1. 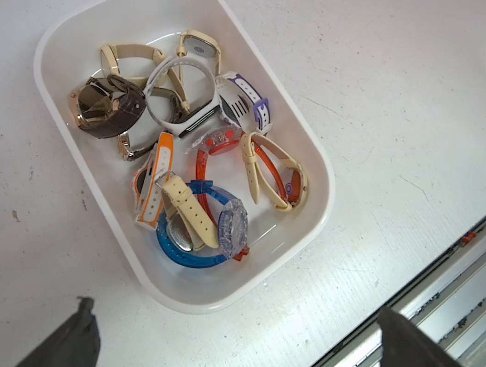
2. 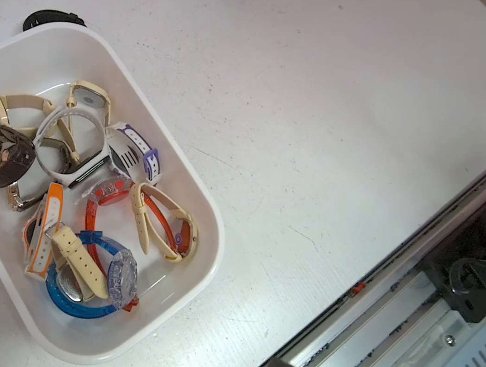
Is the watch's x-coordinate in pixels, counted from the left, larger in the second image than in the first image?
No
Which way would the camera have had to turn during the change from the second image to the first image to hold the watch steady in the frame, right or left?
Right
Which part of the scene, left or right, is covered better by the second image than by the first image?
Right
